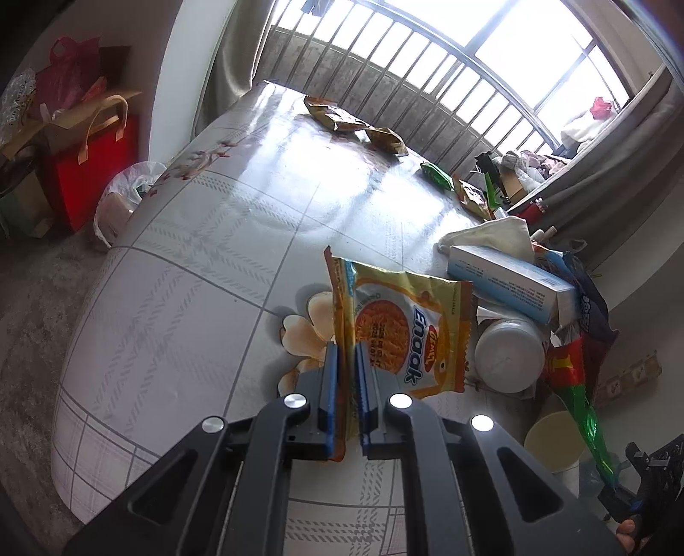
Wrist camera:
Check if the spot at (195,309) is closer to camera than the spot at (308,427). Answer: no
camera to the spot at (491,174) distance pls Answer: 1348 millimeters
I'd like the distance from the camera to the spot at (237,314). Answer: 139 millimeters
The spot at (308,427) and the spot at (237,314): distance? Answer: 90 millimeters
